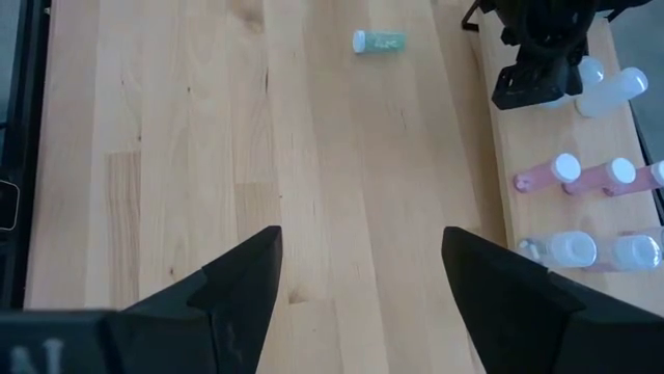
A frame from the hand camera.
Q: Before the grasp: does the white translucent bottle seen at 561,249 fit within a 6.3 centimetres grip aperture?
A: Yep.
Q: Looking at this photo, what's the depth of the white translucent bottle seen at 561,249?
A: I'd estimate 30.4 centimetres.
